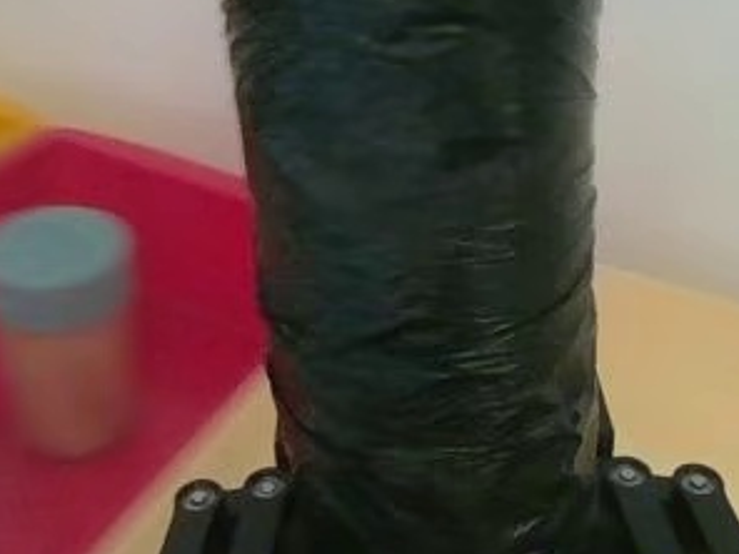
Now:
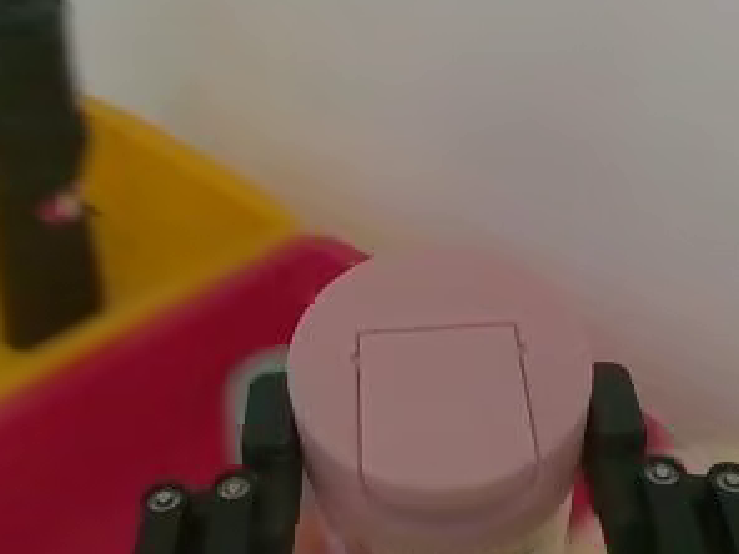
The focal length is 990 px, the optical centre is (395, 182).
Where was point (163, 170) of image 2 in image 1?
out of view
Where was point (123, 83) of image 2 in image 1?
out of view
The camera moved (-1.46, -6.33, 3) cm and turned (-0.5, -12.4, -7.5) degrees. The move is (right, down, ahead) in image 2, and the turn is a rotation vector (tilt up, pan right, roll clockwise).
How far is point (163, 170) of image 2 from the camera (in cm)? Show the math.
Match in image 1: out of view, so can't triangulate
Depth ≈ 48.0 cm
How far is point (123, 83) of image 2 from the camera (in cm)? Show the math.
Match in image 1: out of view, so can't triangulate
Depth ≈ 59.8 cm
